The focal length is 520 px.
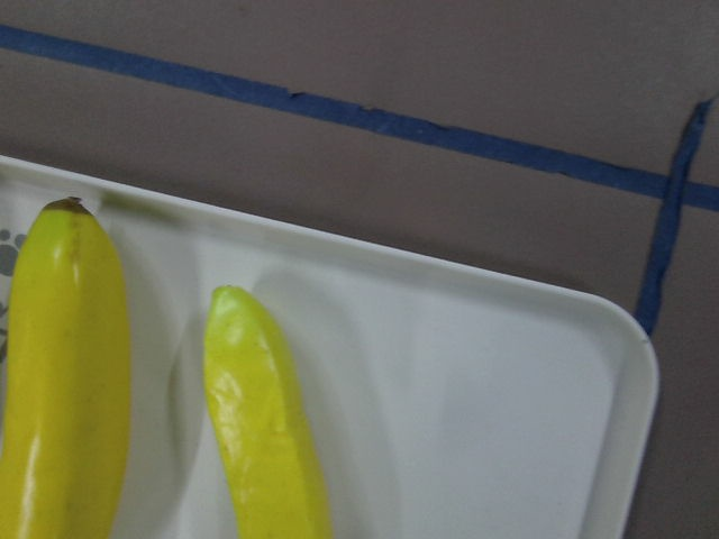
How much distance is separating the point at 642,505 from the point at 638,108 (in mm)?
165

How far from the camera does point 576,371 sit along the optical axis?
21.1 cm

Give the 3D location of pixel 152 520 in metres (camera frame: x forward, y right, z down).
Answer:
(0.215, -0.086, 0.103)

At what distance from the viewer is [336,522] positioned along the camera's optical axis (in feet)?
0.70

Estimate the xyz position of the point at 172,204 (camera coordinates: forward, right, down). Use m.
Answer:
(0.213, -0.076, -0.028)

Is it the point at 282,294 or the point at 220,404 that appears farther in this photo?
the point at 282,294

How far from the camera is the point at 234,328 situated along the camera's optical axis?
190 millimetres

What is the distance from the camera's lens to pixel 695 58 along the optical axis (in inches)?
8.59

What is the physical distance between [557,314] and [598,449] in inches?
2.22

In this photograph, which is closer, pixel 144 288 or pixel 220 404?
pixel 220 404

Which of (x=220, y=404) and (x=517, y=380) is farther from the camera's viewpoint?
(x=517, y=380)

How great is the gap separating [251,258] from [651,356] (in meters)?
0.16

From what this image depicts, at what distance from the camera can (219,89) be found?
223mm

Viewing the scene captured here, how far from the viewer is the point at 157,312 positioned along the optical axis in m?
0.22

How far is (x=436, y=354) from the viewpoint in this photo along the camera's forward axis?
214mm

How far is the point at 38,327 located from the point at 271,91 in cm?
12.8

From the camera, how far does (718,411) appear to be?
0.21m

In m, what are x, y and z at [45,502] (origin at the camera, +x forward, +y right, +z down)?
(0.177, -0.107, 0.079)

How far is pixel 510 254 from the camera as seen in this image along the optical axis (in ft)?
0.71

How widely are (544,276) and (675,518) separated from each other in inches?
4.44

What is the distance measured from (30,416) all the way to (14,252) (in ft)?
0.26
